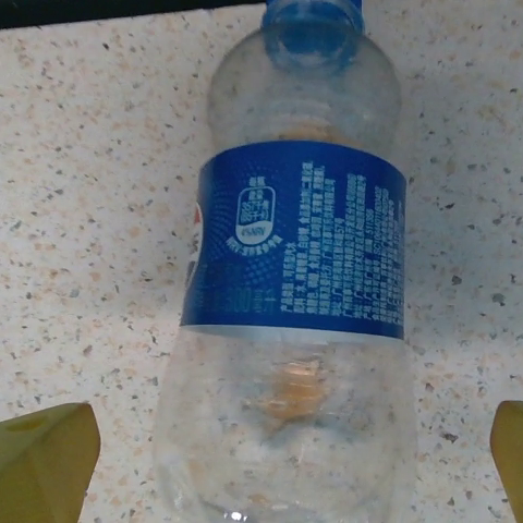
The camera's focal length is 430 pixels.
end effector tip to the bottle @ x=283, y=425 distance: 1.1 cm
